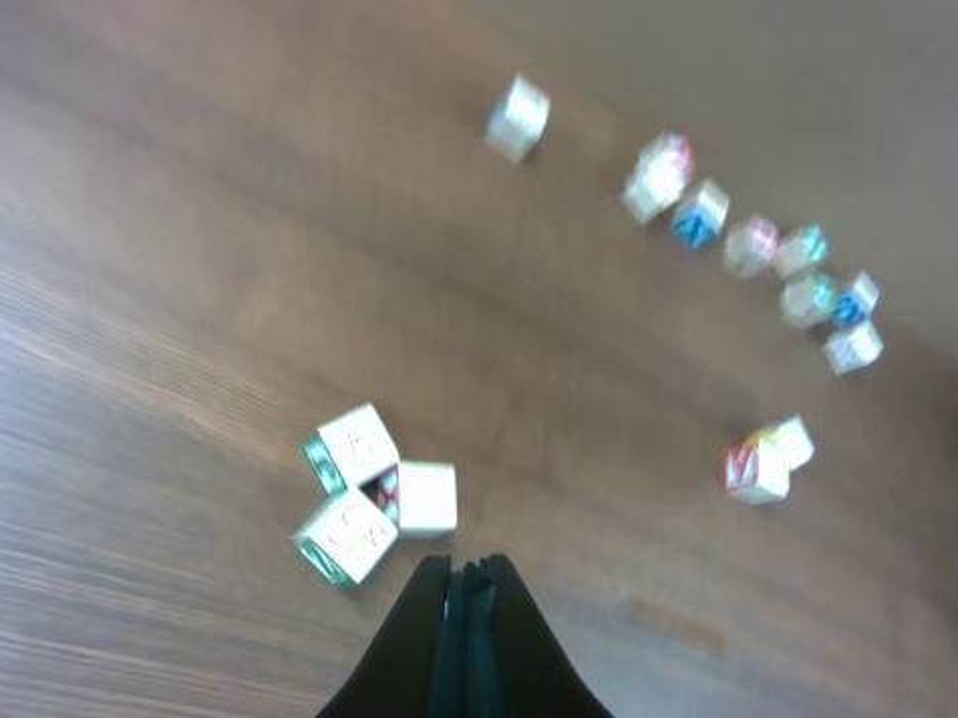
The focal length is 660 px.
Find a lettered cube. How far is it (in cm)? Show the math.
Location: (705, 204)
Opposite edges: (680, 236), (724, 192)
Size in the image = sqrt((724 - 680)^2 + (236 - 192)^2) = 62 px
Actual size: about 4.9 cm
Depth = focal length * actual size / size in the image = 660 * 4.9 / 62 = 52.2 cm
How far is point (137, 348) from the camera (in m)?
0.296
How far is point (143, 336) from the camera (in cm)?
30.0
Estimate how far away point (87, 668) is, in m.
0.248
